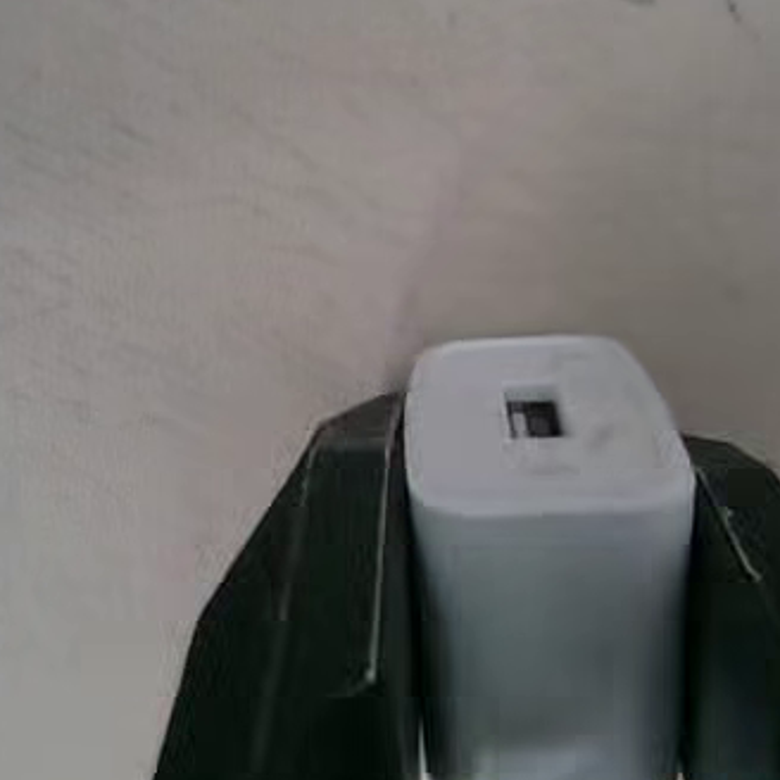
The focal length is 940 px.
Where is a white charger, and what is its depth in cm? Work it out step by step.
Position in the image: (548, 467)
Endpoints: (422, 618), (681, 614)
Apparent span = √((681 - 422)² + (618 - 614)²) = 259 px
Physical span ≈ 2.1 cm
Distance = focal length × physical span / apparent span = 940 × 2.1 / 259 = 7.6 cm
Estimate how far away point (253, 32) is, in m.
0.09
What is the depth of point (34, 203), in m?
0.09
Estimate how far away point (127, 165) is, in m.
0.09
